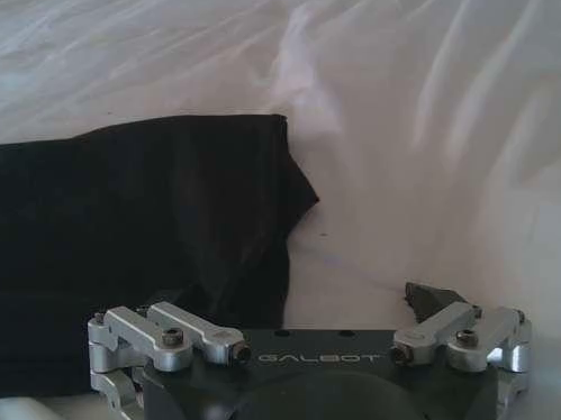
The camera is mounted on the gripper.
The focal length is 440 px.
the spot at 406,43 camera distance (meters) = 0.327
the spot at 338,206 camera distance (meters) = 0.232
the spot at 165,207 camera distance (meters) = 0.248
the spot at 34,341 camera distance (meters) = 0.210
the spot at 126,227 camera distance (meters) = 0.245
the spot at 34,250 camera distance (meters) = 0.244
